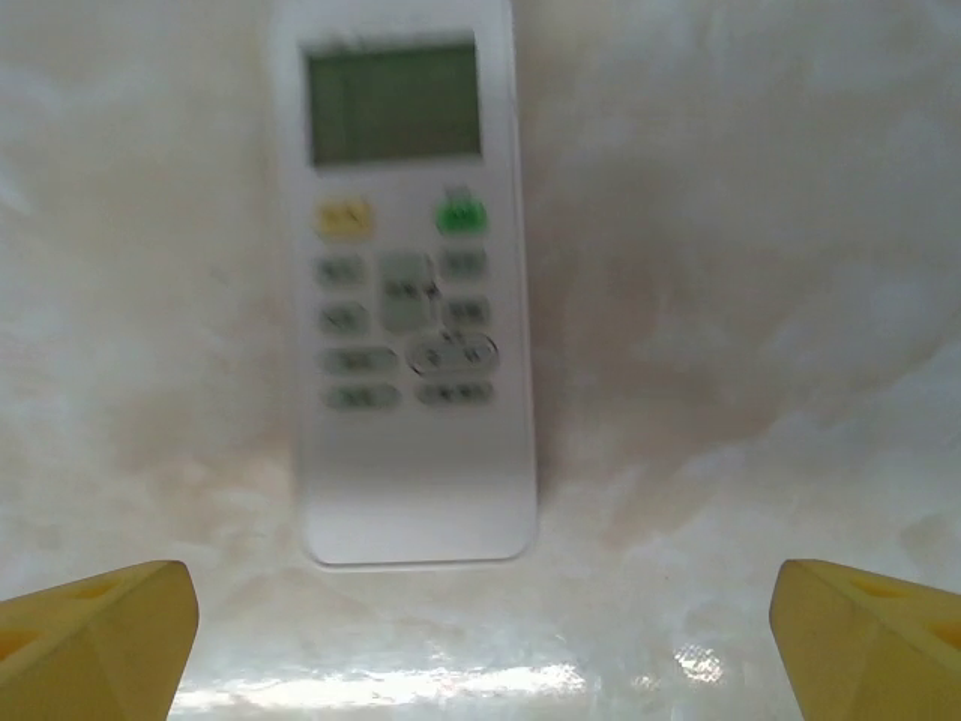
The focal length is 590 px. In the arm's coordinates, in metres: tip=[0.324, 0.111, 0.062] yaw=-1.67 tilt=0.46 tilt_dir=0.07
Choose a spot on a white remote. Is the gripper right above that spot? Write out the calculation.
White remote: pixel (398, 164)
Where the gripper would land: (500, 512)
Gap right in the image ≈ -0.023 m
Gap up in the image ≈ 0.084 m
Image right, in the arm's axes = (cos(yaw), sin(yaw)) = (cos(-1.67), sin(-1.67)) = (-0.099, -0.995)
Image up, in the arm's axes = (-sin(yaw), cos(yaw)) = (0.995, -0.099)
Move = gap right · image right + gap up · image up = -0.023 · (-0.099, -0.995) + 0.084 · (0.995, -0.099) = (0.086, 0.015) m
Target = tip + move = (0.324, 0.111) + (0.086, 0.015) = (0.410, 0.126) m
Length of the move = √(0.086² + 0.015²) = 0.087 m
Lined up (within 0.02 m)? 0.087 ≥ 0.02, so no
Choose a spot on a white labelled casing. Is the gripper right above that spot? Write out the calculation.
White labelled casing: pixel (409, 484)
Where the gripper would land: (500, 512)
Gap right in the image ≈ -0.023 m
Gap up in the image ≈ 0.007 m
Image right, in the arm's axes = (cos(yaw), sin(yaw)) = (cos(-1.67), sin(-1.67)) = (-0.099, -0.995)
Image up, in the arm's axes = (-sin(yaw), cos(yaw)) = (0.995, -0.099)
Move = gap right · image right + gap up · image up = -0.023 · (-0.099, -0.995) + 0.007 · (0.995, -0.099) = (0.009, 0.022) m
Target = tip + move = (0.324, 0.111) + (0.009, 0.022) = (0.333, 0.133) m
Length of the move = √(0.009² + 0.022²) = 0.024 m
Lined up (within 0.02 m)? 0.024 ≥ 0.02, so no
